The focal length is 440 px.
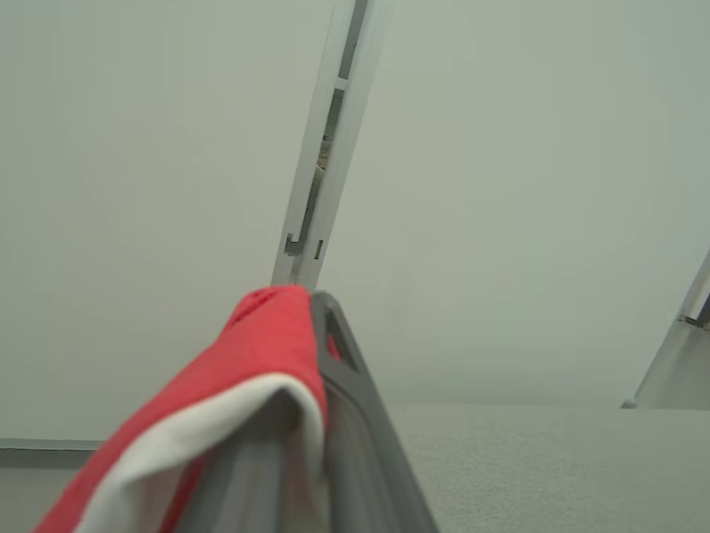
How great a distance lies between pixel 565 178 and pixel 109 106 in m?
0.828

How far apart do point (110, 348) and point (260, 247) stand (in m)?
0.299

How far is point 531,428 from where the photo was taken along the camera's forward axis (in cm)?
61.8

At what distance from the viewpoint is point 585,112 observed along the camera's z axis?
879 mm

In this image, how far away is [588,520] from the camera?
0.455 meters

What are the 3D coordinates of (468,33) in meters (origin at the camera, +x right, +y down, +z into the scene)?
(0.183, -0.380, 0.739)

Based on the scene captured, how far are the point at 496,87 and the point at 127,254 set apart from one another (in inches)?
26.72

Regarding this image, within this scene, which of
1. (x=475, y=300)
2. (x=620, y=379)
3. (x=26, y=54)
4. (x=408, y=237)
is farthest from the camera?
(x=620, y=379)

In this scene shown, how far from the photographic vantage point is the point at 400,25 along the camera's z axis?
0.693 meters

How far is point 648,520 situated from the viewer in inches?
19.01

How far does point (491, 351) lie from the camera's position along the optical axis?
3.257ft

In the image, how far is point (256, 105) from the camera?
25.41 inches

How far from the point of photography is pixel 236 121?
64.2 cm

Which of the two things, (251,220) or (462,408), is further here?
(251,220)

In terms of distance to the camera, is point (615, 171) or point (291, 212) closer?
point (291, 212)

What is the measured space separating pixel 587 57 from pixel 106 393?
1038mm

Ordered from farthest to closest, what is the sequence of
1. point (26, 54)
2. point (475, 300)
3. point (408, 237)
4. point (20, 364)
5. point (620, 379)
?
point (620, 379) > point (475, 300) > point (408, 237) > point (20, 364) > point (26, 54)

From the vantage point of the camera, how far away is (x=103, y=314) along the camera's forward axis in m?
0.646

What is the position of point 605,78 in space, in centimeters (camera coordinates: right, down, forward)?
(46.1, -35.0, 87.1)

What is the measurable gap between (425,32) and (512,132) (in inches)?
9.67

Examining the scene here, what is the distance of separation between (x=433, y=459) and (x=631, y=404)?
39.24 inches

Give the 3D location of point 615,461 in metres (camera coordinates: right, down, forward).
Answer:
(0.327, 0.246, 0.592)

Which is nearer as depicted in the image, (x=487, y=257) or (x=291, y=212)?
(x=291, y=212)
